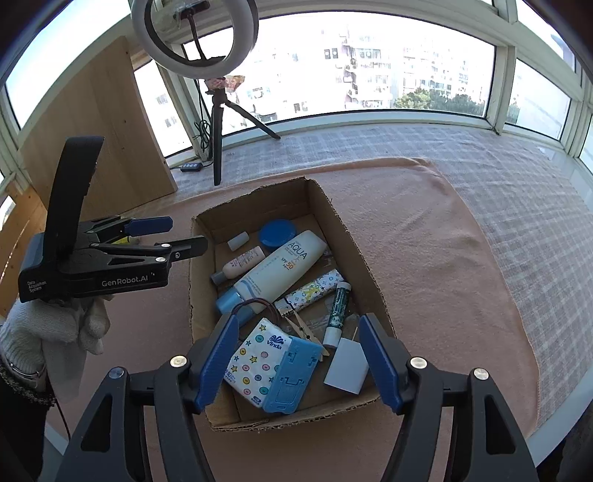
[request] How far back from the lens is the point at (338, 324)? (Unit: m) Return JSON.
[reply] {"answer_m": 0.22}
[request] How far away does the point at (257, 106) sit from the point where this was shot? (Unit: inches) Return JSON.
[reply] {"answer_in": 19}
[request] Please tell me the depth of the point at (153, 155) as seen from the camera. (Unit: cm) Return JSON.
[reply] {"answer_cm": 38}
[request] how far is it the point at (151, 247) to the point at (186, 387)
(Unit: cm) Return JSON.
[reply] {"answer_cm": 12}
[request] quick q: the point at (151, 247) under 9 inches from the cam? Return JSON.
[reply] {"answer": true}
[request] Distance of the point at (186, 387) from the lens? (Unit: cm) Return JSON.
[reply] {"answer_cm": 6}
